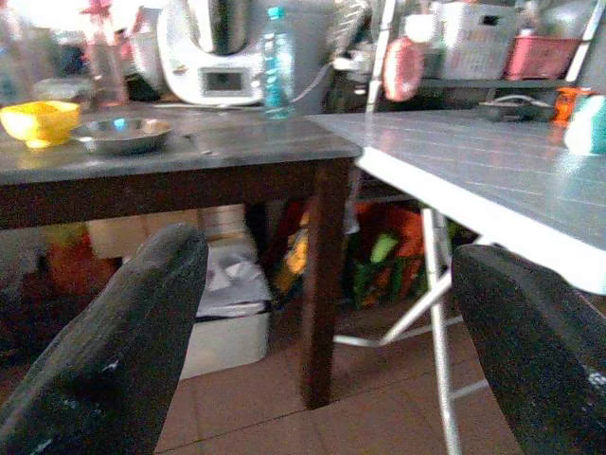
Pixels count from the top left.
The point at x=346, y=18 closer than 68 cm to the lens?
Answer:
no
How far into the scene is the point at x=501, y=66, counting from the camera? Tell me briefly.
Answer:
Roughly 109.7 cm.
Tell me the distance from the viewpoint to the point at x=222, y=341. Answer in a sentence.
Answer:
I'd estimate 103.9 cm.
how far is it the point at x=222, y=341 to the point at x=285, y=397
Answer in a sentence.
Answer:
It comes to 22.6 cm.
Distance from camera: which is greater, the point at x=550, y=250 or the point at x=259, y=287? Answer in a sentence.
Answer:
That would be the point at x=259, y=287.
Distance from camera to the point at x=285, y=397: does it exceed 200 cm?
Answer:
no
